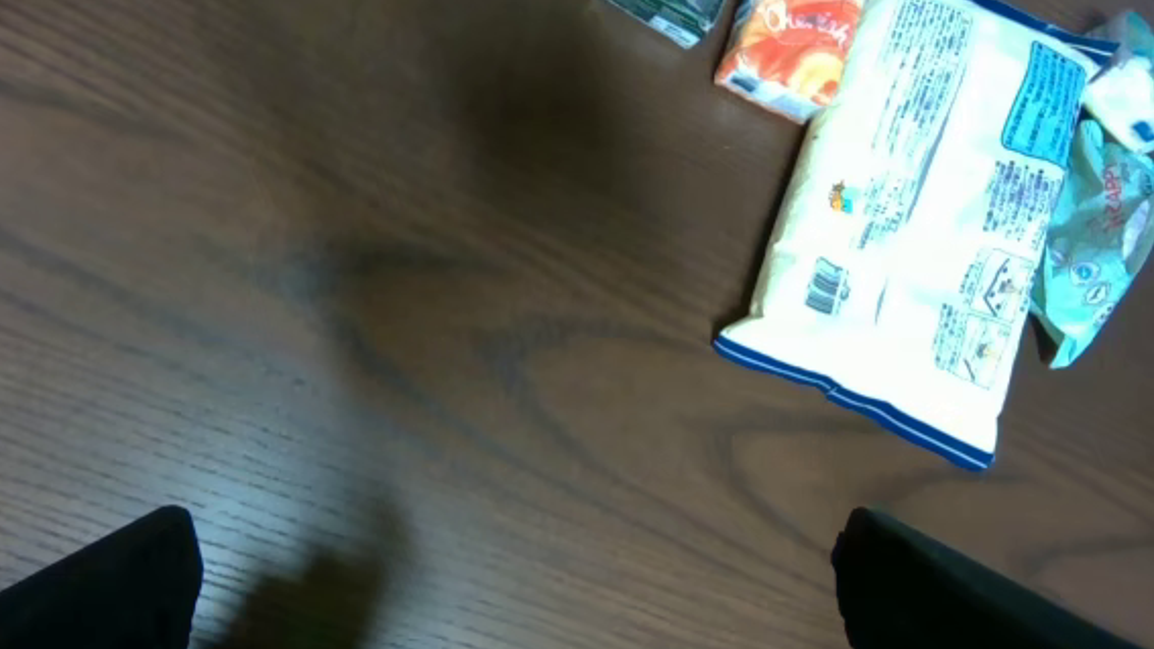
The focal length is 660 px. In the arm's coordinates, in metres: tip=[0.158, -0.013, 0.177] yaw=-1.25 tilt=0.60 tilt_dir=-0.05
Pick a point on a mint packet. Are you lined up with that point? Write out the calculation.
Mint packet: at (1106, 214)
Spot straight below the gripper: (400, 436)
Error right in the image ≈ 0.351 m
Error up in the image ≈ 0.110 m
Image right, in the arm's axes = (cos(yaw), sin(yaw)) = (cos(-1.25), sin(-1.25)) = (0.315, -0.949)
Image up, in the arm's axes = (-sin(yaw), cos(yaw)) = (0.949, 0.315)
Move = error right × image right + error up × image up = 0.351 × (0.315, -0.949) + 0.110 × (0.949, 0.315) = (0.215, -0.298) m
Goal = tip + move = (0.158, -0.013) + (0.215, -0.298) = (0.373, -0.311) m
Length of the move = √(0.215² + (-0.298)²) = 0.367 m
Lined up (within 0.02 m)? 0.367 ≥ 0.02, so no
